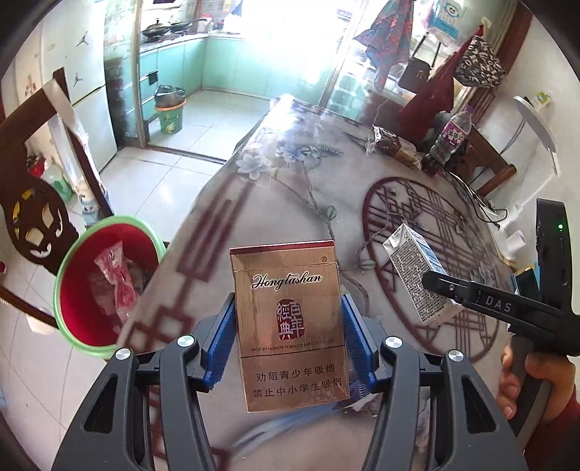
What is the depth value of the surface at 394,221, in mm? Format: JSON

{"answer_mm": 371}

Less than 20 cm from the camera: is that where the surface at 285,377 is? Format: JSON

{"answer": true}

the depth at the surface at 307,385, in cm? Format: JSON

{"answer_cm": 9.6}

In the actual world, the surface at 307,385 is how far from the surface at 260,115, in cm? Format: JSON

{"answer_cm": 233.4}

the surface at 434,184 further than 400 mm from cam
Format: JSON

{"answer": true}

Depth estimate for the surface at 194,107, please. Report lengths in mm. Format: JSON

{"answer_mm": 1827}

